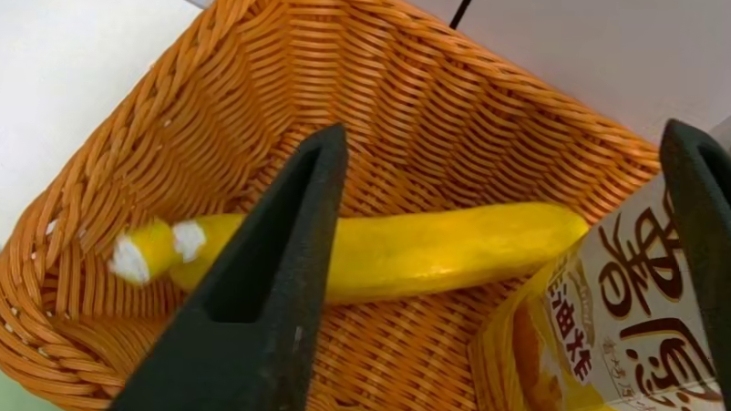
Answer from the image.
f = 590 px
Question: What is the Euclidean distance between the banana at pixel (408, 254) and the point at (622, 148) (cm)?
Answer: Roughly 11.3 cm

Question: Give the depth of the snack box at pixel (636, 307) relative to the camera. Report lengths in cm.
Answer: Roughly 13.6 cm

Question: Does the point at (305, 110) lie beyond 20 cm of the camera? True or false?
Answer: True

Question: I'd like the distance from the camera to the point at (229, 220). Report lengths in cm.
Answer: Roughly 22.9 cm

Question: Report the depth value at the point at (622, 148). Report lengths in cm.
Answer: Roughly 26.5 cm

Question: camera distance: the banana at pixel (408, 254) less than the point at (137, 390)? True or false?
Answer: False

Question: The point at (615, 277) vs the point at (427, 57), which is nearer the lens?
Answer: The point at (615, 277)

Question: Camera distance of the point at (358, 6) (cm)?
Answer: Roughly 26.9 cm

